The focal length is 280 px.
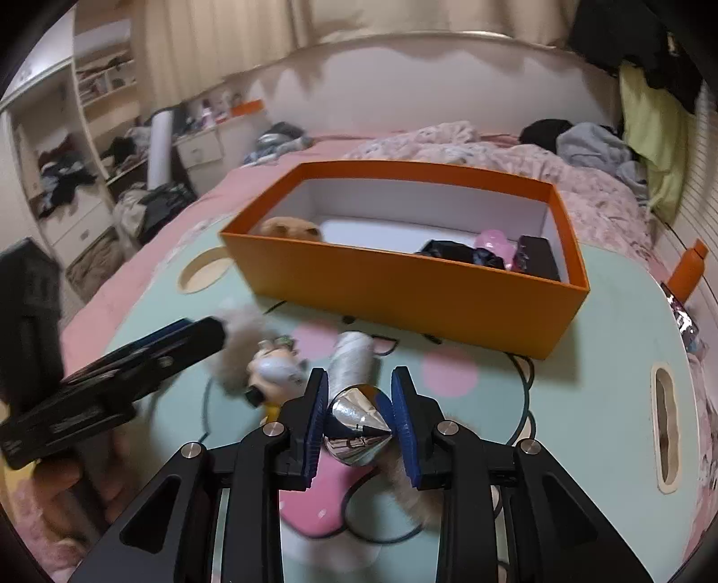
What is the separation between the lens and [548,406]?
0.127m

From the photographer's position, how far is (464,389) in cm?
14.6

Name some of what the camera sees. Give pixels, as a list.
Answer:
- shiny wrapper [684, 320]
- orange bottle [688, 268]
- slot handle [663, 416]

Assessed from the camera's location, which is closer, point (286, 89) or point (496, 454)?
point (496, 454)

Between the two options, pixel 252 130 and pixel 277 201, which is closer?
pixel 277 201

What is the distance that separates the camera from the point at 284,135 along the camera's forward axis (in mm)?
1284

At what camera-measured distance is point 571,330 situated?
0.159 metres

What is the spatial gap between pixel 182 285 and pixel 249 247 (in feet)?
0.465

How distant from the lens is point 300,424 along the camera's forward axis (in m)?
0.082

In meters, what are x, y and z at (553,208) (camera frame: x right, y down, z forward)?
(0.149, -0.075, 0.164)

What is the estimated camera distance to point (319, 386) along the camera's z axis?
0.339 feet

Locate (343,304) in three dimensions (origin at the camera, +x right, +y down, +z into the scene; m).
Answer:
(-0.011, 0.000, 0.187)

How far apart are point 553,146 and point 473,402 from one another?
3.835 feet

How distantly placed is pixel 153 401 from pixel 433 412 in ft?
0.644

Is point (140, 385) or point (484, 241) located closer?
point (140, 385)

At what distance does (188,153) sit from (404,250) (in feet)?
5.360

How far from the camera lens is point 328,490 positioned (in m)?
0.116

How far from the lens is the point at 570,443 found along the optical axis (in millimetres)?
108
